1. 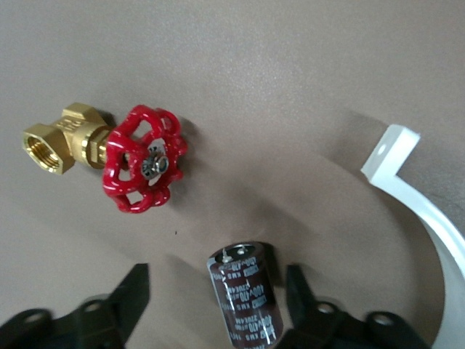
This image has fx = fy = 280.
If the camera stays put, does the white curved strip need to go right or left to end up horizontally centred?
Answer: left
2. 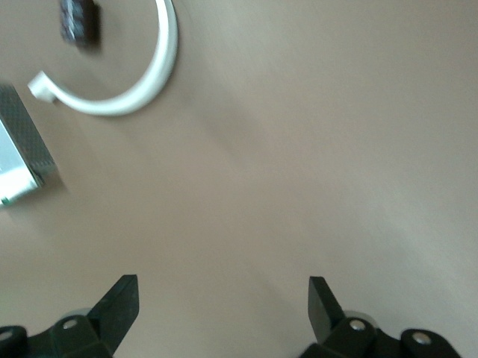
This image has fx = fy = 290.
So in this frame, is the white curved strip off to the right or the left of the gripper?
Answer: left
